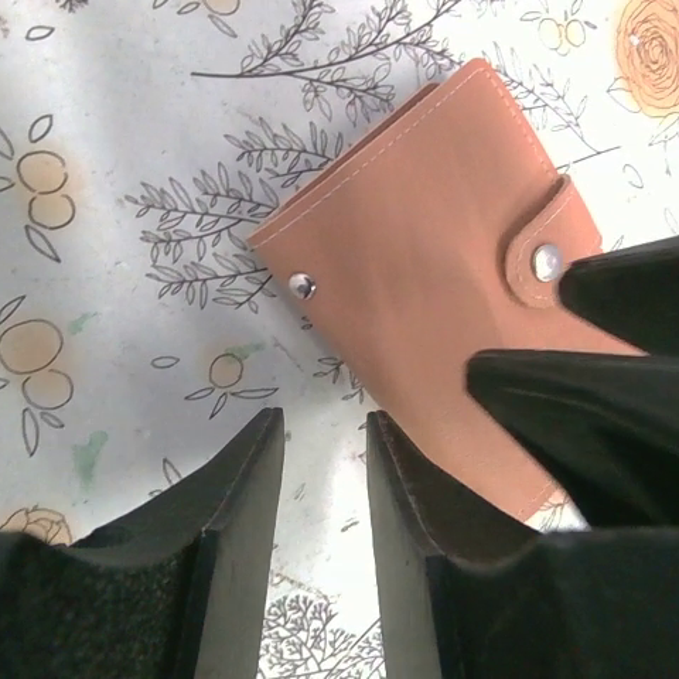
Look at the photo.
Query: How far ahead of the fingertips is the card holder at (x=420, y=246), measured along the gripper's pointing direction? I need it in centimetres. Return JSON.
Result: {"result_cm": 3.1}
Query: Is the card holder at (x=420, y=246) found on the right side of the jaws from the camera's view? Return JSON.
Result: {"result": true}
